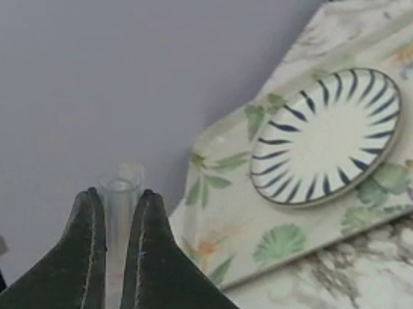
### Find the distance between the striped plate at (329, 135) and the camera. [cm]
72.4cm

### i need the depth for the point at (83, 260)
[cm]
9.8cm

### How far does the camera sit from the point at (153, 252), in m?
0.102m

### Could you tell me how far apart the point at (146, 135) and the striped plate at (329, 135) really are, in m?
0.277m

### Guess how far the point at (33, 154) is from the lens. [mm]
789mm

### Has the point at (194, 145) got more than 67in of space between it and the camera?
no

